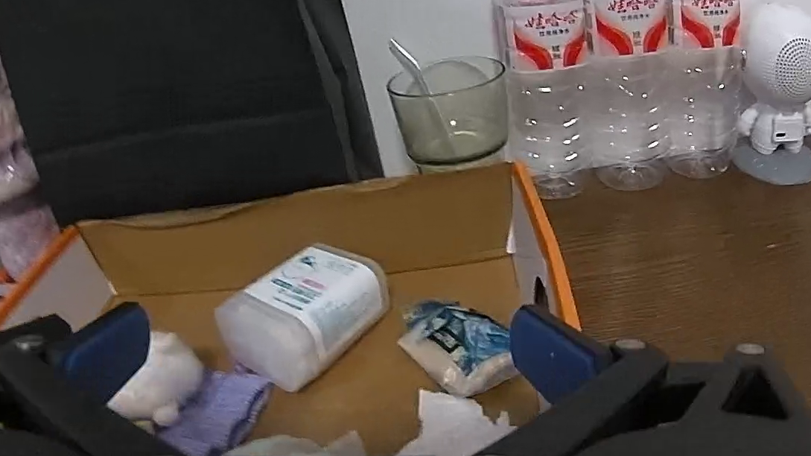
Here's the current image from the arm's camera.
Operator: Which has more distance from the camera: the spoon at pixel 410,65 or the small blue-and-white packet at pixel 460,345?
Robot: spoon
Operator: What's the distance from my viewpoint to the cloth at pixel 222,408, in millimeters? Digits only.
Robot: 277
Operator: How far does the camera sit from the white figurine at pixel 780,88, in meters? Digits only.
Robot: 0.307
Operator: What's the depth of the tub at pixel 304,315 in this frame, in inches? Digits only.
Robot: 11.2
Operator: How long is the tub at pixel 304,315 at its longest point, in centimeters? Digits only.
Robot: 9.8
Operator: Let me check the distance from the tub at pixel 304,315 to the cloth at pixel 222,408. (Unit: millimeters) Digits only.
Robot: 69
